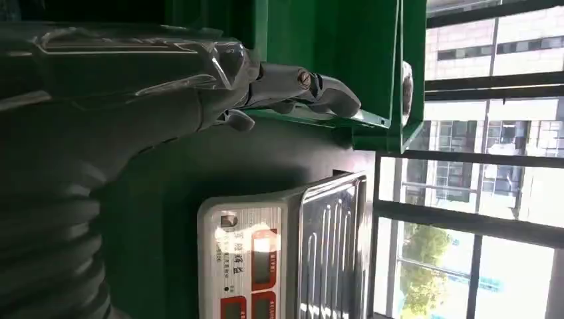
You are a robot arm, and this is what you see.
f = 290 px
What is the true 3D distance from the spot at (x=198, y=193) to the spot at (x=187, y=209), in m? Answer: About 0.020 m
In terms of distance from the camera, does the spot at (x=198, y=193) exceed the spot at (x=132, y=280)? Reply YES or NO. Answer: YES
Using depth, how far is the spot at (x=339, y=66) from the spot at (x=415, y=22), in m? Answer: About 0.312 m
